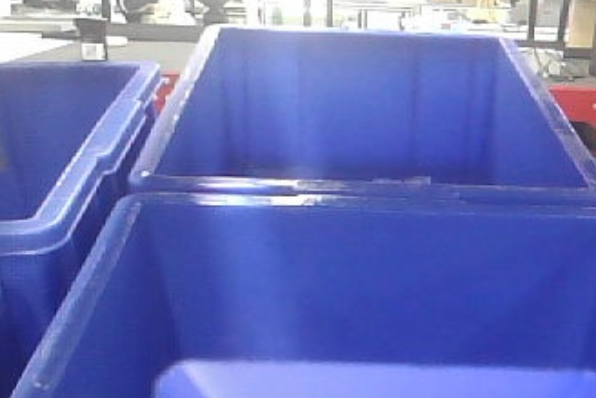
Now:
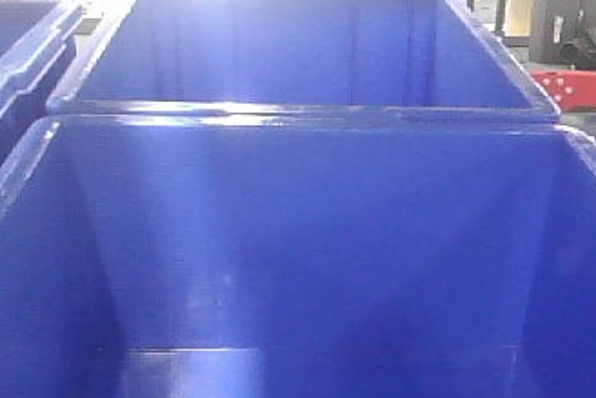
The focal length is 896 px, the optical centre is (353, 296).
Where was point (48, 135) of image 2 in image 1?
[131, 218]
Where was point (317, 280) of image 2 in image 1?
[374, 348]
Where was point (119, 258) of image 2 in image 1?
[190, 324]
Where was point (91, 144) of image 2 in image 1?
[170, 222]
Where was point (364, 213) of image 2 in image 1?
[421, 288]
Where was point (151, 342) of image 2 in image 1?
out of view
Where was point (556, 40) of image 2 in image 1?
out of view
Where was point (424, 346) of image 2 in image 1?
out of view
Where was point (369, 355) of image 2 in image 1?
out of view
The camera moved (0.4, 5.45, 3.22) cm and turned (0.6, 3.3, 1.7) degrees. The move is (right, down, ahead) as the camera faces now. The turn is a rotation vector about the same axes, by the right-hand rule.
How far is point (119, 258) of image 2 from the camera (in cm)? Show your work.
Match in image 1: (190, 324)
Lens distortion: small
With the camera's turn undone = (190, 324) rotated by (-0.6, -3.3, -1.7) degrees = (137, 339)
Parallax in y = 339 - 258 = 81 px
Pixels from centre = 339 - 296 = 43 px
Depth = (focal length * move down - pixels from centre * move ahead) / parallax = (896 * 5.45 - 43 * 3.22) / 81 = (4883.2 - 138.46) / 81 = 4744.74 / 81 = 58.6 cm
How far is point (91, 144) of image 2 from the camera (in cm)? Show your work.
Match in image 1: (170, 222)
Lens distortion: small
With the camera's turn undone = (170, 222) rotated by (-0.6, -3.3, -1.7) degrees = (114, 237)
Parallax in y = 237 - 144 = 93 px
Pixels from centre = 237 - 296 = -59 px
Depth = (focal length * move down - pixels from centre * move ahead) / parallax = (896 * 5.45 - (-59) * 3.22) / 93 = (4883.2 - (-189.98)) / 93 = 5073.18 / 93 = 54.6 cm
